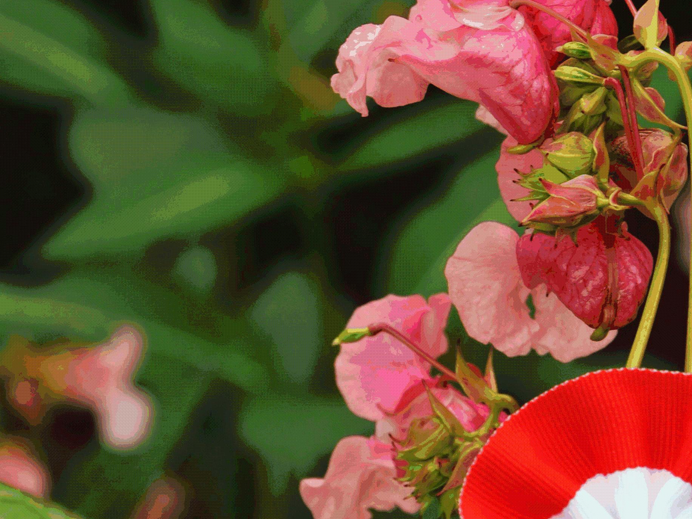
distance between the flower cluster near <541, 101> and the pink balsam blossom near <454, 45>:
0.017 metres
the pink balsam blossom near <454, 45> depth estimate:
0.265 metres
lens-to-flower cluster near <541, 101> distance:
0.272 metres
